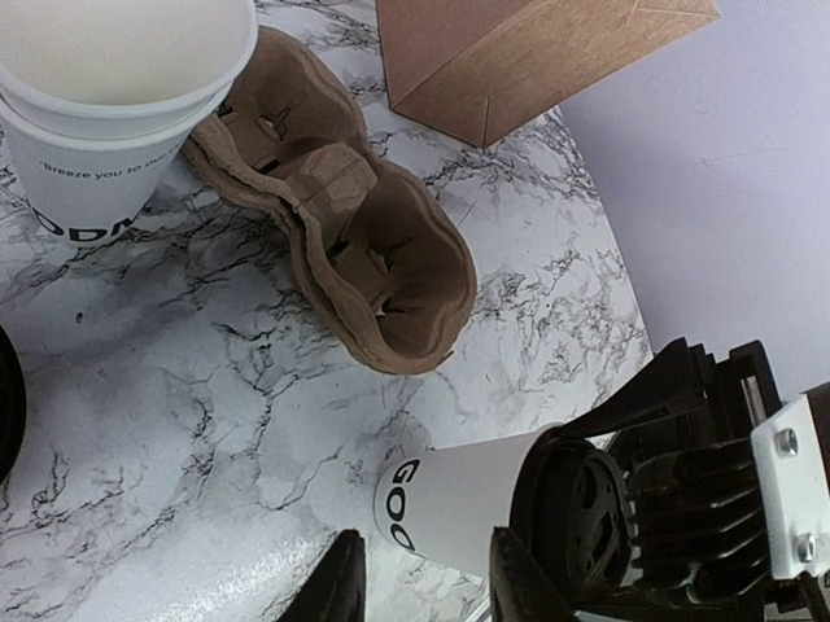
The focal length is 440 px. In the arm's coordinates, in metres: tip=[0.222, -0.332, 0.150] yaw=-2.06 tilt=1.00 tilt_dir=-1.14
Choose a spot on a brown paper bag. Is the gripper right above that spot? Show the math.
Brown paper bag: at (476, 68)
Where the gripper would land: (233, 491)
Offset right in the picture ≈ 0.112 m
Offset up in the picture ≈ 0.290 m
Picture right, in the arm's axes = (cos(yaw), sin(yaw)) = (cos(-2.06), sin(-2.06)) = (-0.470, -0.883)
Picture up, in the arm's axes = (-sin(yaw), cos(yaw)) = (0.883, -0.470)
Move = offset right × picture right + offset up × picture up = 0.112 × (-0.470, -0.883) + 0.290 × (0.883, -0.470) = (0.203, -0.235) m
New position = tip + move = (0.222, -0.332) + (0.203, -0.235) = (0.425, -0.567) m
Distance to move = √(0.203² + (-0.235)²) = 0.311 m
Lined up (within 0.02 m)? 0.311 ≥ 0.02, so no
